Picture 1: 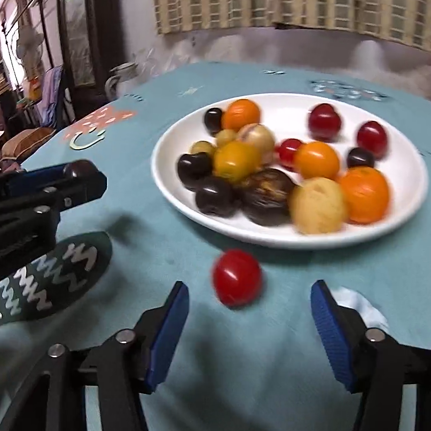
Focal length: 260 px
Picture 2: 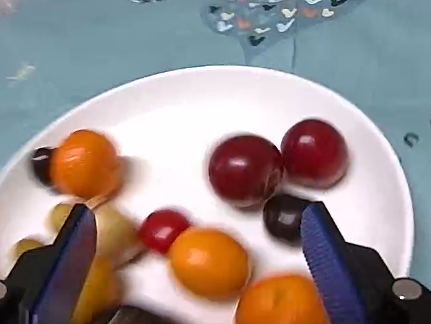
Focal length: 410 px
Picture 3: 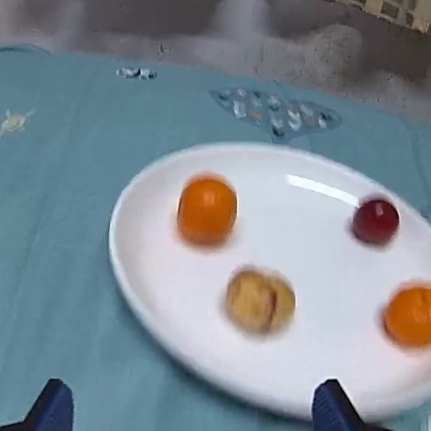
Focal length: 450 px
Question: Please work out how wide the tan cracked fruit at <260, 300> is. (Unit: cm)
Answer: Roughly 4.1 cm

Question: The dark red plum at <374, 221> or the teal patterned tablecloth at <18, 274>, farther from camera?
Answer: The dark red plum

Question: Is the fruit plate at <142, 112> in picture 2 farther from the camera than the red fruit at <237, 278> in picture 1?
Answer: Yes

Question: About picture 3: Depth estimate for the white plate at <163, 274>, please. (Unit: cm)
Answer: Roughly 28.7 cm

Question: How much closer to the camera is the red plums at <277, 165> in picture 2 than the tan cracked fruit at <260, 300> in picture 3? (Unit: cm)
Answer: 3.9 cm

